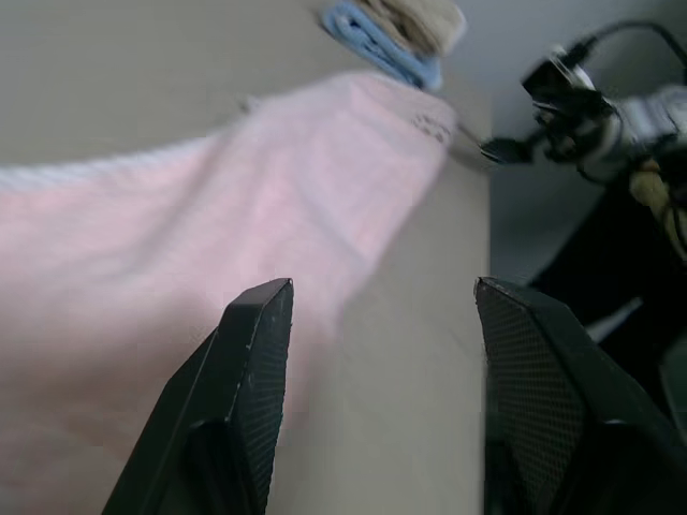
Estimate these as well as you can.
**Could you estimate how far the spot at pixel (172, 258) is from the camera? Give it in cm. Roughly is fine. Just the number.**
16

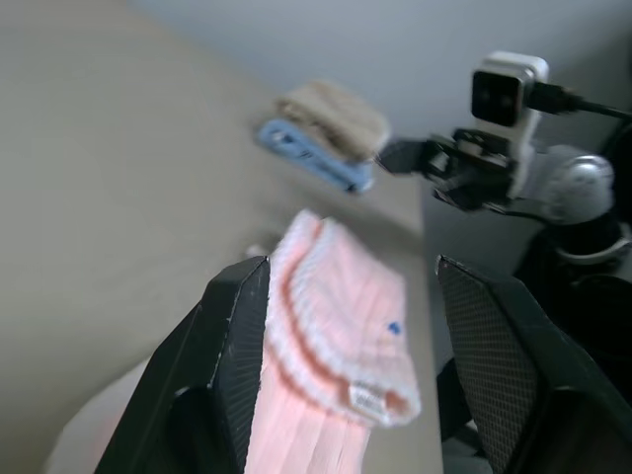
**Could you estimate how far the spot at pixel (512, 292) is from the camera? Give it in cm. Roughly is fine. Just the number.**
8

